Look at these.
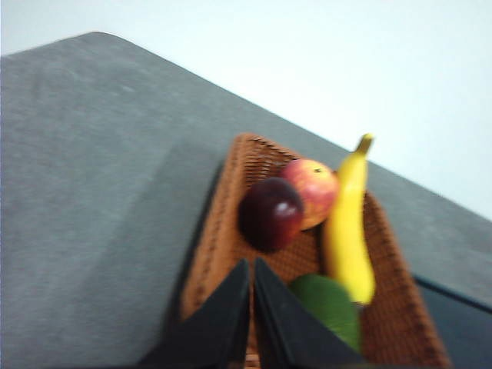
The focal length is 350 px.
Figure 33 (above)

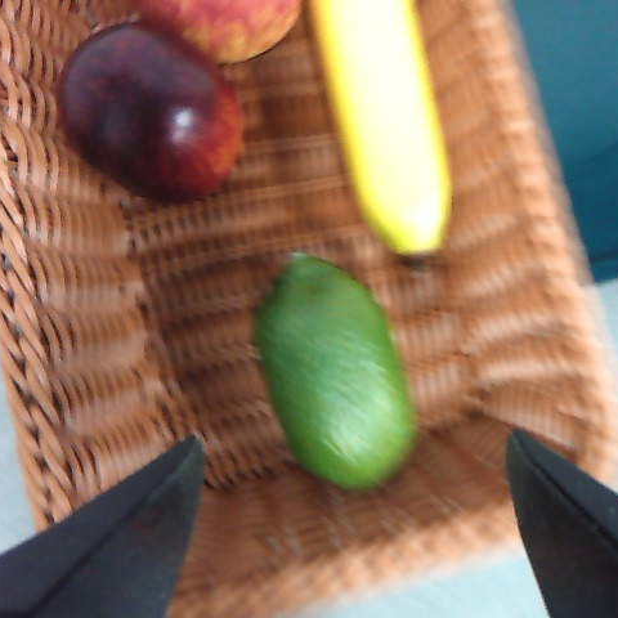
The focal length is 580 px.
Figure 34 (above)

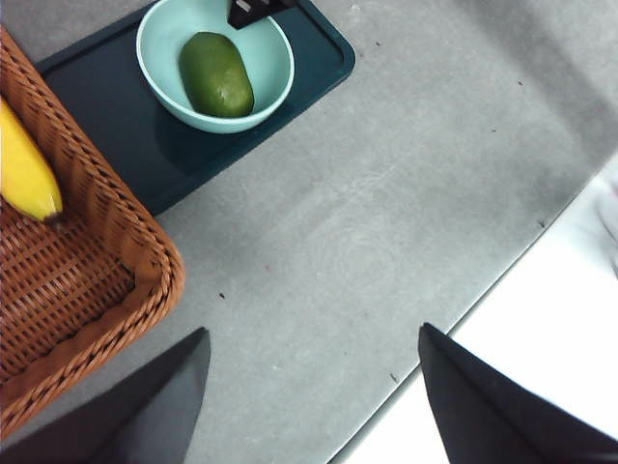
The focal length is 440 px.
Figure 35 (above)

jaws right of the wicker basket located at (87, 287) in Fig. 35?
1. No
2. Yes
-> 2
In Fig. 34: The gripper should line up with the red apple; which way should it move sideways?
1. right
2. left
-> 2
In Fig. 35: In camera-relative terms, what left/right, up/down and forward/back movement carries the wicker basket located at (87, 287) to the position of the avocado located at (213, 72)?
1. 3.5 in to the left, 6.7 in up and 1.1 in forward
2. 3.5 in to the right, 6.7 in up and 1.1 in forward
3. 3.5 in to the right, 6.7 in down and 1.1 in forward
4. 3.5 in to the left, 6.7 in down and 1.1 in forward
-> 2
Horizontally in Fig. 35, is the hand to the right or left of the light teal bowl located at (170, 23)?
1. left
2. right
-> 2
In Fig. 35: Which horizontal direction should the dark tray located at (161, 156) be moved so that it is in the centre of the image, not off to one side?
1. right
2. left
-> 1
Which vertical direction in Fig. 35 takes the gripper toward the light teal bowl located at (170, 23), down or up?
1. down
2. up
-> 2
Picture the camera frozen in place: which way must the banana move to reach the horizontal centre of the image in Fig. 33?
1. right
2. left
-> 2
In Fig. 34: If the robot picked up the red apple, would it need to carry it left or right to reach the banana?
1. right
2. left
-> 1
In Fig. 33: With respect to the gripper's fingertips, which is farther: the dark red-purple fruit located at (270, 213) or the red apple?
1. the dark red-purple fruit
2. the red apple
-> 2
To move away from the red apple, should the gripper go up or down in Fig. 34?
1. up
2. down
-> 2
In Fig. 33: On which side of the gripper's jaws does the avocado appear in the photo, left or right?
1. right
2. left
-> 1
